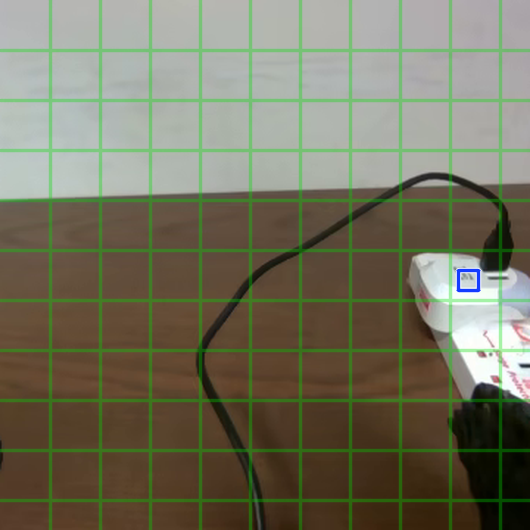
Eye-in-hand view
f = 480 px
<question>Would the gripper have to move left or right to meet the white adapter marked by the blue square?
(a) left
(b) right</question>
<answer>b</answer>
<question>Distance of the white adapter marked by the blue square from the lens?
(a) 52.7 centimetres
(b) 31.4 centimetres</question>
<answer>b</answer>
